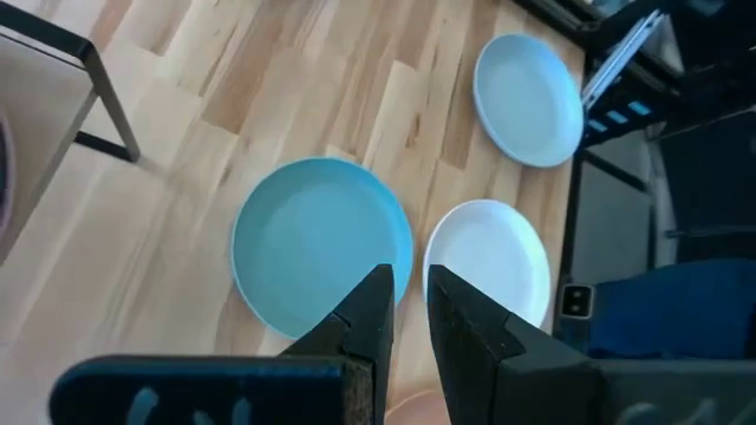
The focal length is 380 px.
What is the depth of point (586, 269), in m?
1.841
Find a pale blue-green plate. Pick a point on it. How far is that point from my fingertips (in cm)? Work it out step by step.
Where the fingertips would meet: pixel (415, 282), depth ~ 11.0 cm
Pale blue-green plate: pixel (321, 226), depth ~ 40.3 cm
Ahead = object depth - fingertip depth = 40.3 - 11.0 = 29.3 cm
Right of the fingertips ~ -7.1 cm
Down from the fingertips ~ -0.8 cm
Straight-line distance = sqrt(ahead**2 + right**2 + down**2) = sqrt(29.3**2 + (-7.1)**2 + (-0.8)**2) = 30.2 cm
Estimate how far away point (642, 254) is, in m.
2.031
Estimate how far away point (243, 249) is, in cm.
36.0
